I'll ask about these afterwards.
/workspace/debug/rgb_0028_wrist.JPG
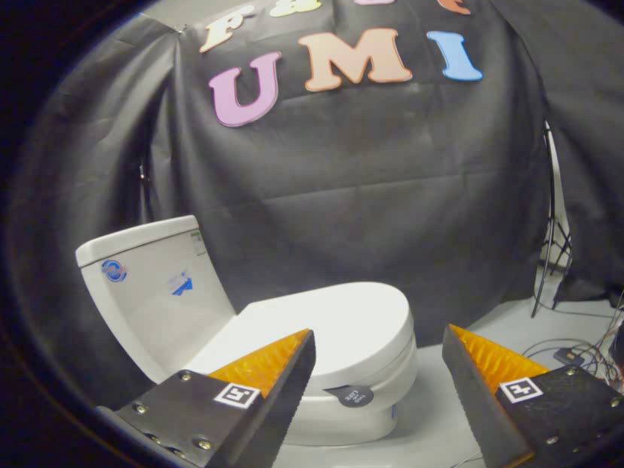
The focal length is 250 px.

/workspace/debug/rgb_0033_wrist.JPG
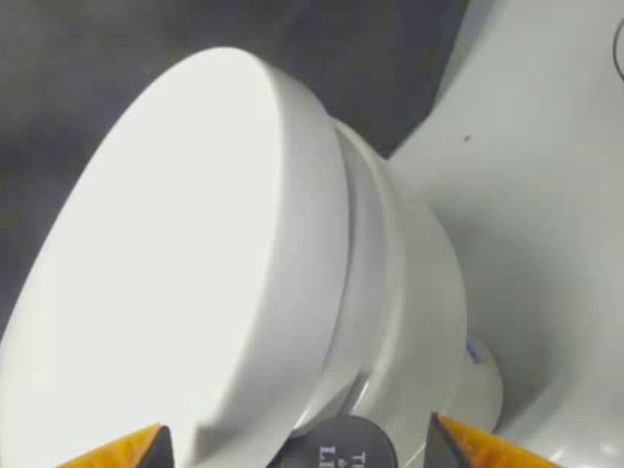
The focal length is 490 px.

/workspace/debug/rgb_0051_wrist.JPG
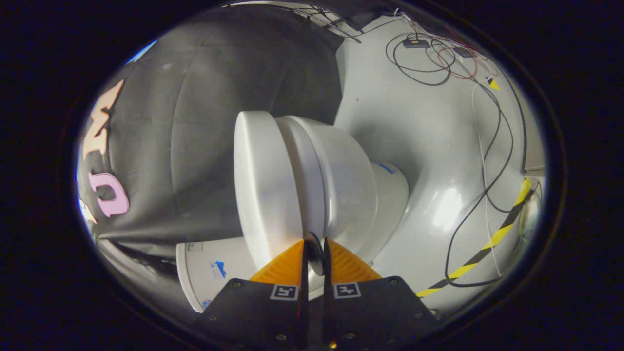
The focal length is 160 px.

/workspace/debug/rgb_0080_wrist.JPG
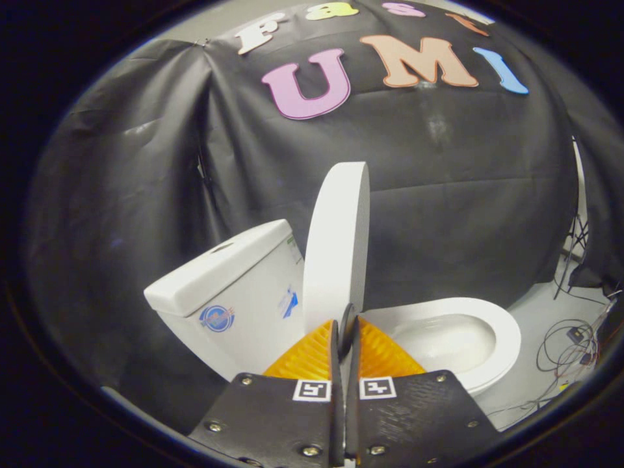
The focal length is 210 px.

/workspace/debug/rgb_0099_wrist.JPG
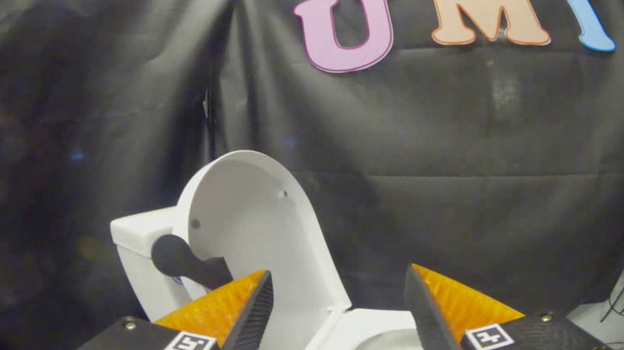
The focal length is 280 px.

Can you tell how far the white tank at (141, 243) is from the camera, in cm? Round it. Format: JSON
{"result_cm": 25}

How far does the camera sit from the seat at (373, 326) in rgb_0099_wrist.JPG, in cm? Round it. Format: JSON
{"result_cm": 47}

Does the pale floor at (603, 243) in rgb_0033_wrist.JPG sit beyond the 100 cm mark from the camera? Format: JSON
{"result": false}

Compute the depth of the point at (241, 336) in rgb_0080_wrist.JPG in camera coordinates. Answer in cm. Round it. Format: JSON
{"result_cm": 25}

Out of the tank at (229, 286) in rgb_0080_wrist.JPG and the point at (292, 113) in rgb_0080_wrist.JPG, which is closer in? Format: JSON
{"result": "tank at (229, 286) in rgb_0080_wrist.JPG"}

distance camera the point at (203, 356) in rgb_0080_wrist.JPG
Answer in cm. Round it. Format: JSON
{"result_cm": 23}

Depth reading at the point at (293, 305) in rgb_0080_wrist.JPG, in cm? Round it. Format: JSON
{"result_cm": 40}

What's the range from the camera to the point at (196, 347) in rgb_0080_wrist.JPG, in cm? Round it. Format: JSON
{"result_cm": 22}

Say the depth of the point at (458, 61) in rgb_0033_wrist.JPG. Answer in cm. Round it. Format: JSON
{"result_cm": 83}

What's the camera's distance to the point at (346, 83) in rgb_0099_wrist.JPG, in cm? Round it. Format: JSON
{"result_cm": 74}

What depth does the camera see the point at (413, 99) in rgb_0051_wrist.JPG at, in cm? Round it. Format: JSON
{"result_cm": 38}

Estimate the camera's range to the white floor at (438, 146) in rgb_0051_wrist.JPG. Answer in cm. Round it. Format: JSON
{"result_cm": 33}

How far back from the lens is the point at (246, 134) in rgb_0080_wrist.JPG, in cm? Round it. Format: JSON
{"result_cm": 71}

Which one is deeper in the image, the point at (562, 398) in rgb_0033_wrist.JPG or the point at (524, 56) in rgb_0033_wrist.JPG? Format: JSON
{"result": "point at (524, 56) in rgb_0033_wrist.JPG"}

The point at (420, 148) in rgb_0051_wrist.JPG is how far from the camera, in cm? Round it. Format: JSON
{"result_cm": 38}

